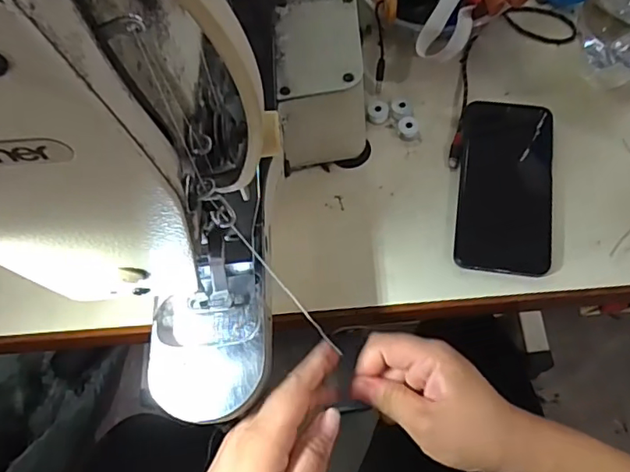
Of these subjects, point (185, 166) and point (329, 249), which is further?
point (329, 249)

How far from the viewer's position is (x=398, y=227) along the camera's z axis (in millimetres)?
473

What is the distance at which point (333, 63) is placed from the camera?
1.408 ft

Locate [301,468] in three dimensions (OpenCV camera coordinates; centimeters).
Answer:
(-0.7, 13.2, 31.3)

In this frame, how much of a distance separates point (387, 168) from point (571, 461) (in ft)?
0.915

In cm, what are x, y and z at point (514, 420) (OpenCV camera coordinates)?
(12.9, 12.0, 35.0)

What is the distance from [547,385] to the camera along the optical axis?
1078 millimetres

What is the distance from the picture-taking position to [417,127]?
50.9cm

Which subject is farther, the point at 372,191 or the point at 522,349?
the point at 522,349

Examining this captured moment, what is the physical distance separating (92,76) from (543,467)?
337 millimetres

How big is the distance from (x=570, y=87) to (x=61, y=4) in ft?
1.601

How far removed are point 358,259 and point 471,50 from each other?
25.3 centimetres

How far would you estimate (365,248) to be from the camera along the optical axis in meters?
0.467

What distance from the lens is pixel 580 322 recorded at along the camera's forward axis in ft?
3.666

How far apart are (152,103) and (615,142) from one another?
44.3cm

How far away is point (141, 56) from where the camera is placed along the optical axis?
0.179 metres

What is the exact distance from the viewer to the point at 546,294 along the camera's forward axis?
1.431ft

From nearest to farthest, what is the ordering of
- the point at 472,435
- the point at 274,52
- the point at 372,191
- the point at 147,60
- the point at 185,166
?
1. the point at 147,60
2. the point at 185,166
3. the point at 472,435
4. the point at 274,52
5. the point at 372,191

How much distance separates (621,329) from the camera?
3.692ft

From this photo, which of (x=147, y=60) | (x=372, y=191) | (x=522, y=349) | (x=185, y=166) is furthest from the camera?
(x=522, y=349)

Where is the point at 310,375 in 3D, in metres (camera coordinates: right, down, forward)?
(-0.002, 0.089, 0.355)

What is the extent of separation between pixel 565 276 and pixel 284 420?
0.260m

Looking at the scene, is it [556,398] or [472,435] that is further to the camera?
[556,398]
